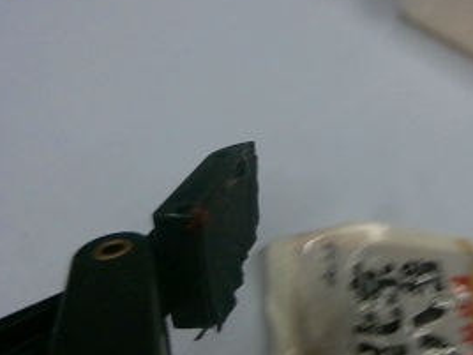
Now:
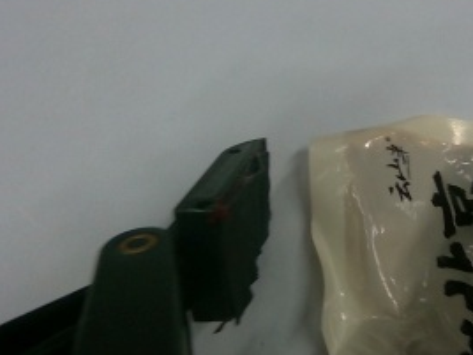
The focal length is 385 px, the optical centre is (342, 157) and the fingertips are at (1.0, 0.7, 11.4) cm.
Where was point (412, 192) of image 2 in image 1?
[338, 278]
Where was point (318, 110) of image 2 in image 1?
[277, 217]
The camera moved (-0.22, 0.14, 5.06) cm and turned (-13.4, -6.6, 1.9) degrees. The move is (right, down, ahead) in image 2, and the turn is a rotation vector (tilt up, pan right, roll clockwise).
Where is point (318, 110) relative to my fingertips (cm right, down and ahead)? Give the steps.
In image 1: (277, 217)
Lens distortion: small
Without the rotation = (277, 217) rotated by (13.4, 6.6, -1.9) degrees = (323, 127)
Parallax in y = 127 − 110 = 17 px
Pixels from centre = 127 − 157 = -30 px
Depth = (focal length × move down − pixels from centre × move ahead) ÷ parallax = (385 × 0.14 − (-30) × 5.06) ÷ 17 = (53.9 − (-151.8)) ÷ 17 = 205.7 ÷ 17 = 12.1 cm
Right of the camera = (x − centre x) × depth ÷ focal length = (318 − 342) × 12.1 ÷ 385 = -0.8 cm
Down from the camera = (y − centre y) × depth ÷ focal length = (110 − 157) × 12.1 ÷ 385 = -1.5 cm
From the fingertips = (right, down, depth) − fingertips = (-0.8, -1.5, 12.1) − (1.0, 0.7, 11.4) = (-1.8, -2.2, 0.7) cm
Would closing now pinch that exact spot? no
